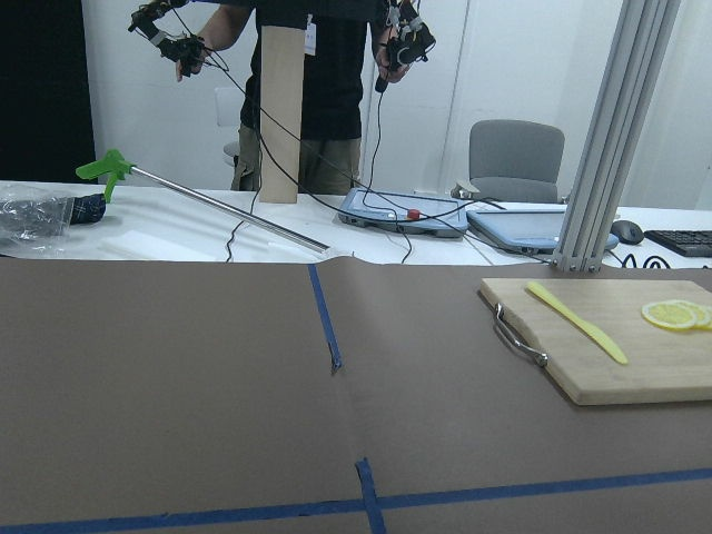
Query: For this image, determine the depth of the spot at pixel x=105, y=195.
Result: 44.4 in
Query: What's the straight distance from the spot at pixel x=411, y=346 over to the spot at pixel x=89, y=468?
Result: 12.2 in
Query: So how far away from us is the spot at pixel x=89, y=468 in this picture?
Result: 14.0 in
